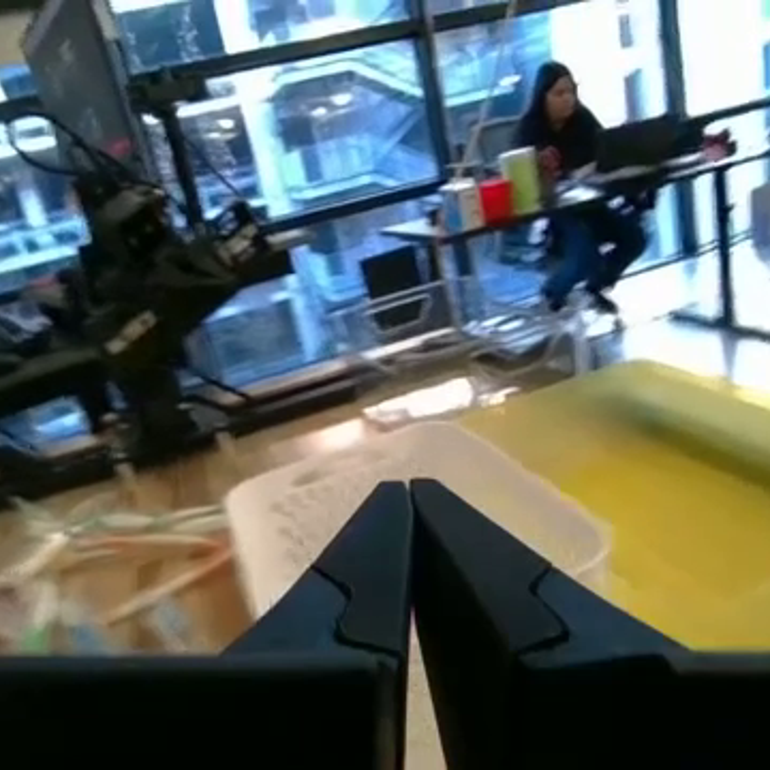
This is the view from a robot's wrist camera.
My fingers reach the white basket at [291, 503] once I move 5.0 centimeters left, 16.4 centimeters down and 28.0 centimeters forward.
